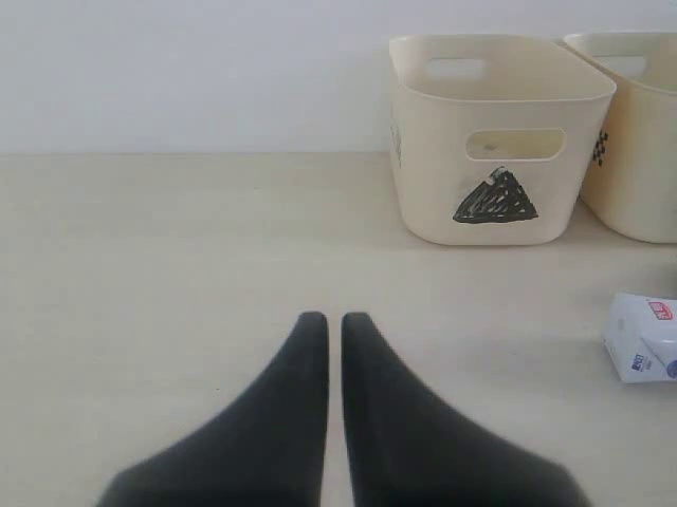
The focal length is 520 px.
The depth at the blue-and-white carton at <642, 338> is 30.3 cm.
The distance from the camera to pixel <88, 176> exceeds that to pixel <568, 326> by 22.3 cm.
With the triangle bin at <497, 138> set to zero depth, pixel <417, 21> sits at 10.6 cm.
The image puts pixel <636, 167> at a depth of 43.1 cm.
The 3D distance between pixel <88, 176> and the triangle bin at <497, 138> comes to 44.9 cm.
Comparing how far pixel <207, 307> and pixel <589, 415> are from the camera, the nearer is pixel <589, 415>.
From the lens, pixel <559, 217> is about 45.1 cm away.
